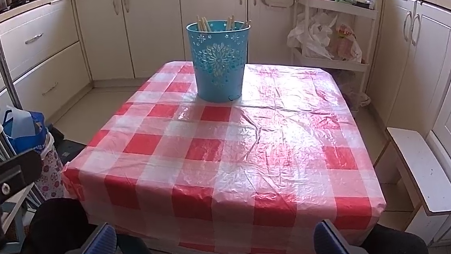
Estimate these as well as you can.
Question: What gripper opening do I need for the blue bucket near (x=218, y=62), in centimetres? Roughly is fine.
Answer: I'd say 11 centimetres.

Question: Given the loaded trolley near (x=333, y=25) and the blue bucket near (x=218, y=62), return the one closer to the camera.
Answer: Going with the blue bucket.

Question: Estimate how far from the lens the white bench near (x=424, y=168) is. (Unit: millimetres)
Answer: It's 554 millimetres away.

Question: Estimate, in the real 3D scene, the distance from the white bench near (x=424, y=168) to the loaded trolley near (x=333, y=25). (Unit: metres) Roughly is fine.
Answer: They're about 0.71 metres apart.

